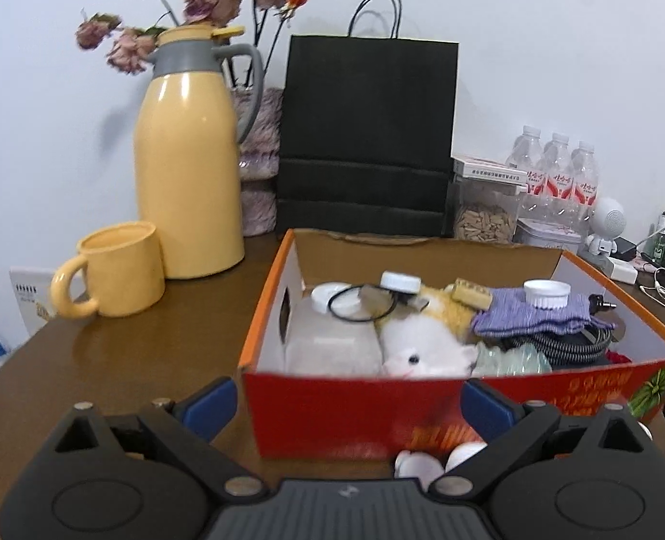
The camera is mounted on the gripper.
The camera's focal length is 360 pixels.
The yellow thermos at (188, 161) closer than 50 cm to the lens? Reply YES or NO.
YES.
Could you estimate how far the folded purple cloth at (532, 318) is from the camera? Use a full sentence.
The distance from the camera to the folded purple cloth at (532, 318) is 23.3 cm.
nearer the camera? the black paper bag at (369, 133) or the white plush toy at (422, 349)
Use a full sentence.
The nearer to the camera, of the black paper bag at (369, 133) and the white plush toy at (422, 349), is the white plush toy.
